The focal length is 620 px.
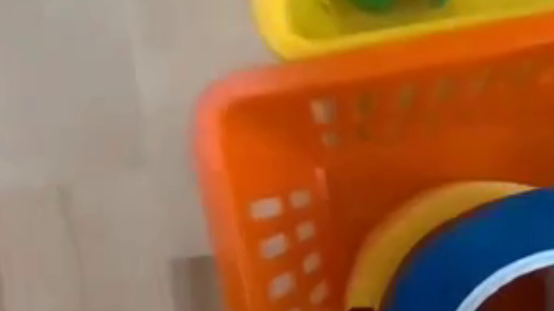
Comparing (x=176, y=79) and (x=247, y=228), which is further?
(x=176, y=79)

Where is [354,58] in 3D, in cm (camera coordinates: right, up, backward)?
(1.2, 1.5, -9.6)

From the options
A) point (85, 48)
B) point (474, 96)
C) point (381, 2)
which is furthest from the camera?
point (85, 48)

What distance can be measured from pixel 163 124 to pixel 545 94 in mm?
90

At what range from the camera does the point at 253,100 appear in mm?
96

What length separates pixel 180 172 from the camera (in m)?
0.158

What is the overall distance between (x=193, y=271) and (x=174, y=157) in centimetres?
2.9

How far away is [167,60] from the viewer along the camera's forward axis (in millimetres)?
160

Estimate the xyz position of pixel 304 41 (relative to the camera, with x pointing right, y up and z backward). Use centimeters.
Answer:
(0.5, 1.7, -9.8)

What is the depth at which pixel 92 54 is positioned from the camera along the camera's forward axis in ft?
0.531

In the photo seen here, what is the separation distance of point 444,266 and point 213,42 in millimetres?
91

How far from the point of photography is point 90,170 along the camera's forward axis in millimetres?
160

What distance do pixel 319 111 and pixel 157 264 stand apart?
0.070 m

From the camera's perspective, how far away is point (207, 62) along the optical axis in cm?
15.9

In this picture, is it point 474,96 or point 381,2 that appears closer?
point 474,96

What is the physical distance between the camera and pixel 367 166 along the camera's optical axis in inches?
5.83

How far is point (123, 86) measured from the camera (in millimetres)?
161

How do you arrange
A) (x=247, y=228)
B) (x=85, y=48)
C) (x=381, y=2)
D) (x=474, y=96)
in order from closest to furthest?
(x=247, y=228), (x=474, y=96), (x=381, y=2), (x=85, y=48)

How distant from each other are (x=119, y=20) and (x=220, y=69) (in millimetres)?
27

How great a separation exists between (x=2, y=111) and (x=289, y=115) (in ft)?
0.290

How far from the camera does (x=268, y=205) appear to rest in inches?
4.23

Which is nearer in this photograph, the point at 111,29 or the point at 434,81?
the point at 434,81

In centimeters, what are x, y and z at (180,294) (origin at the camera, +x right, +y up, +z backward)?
(-2.4, -3.5, -15.6)
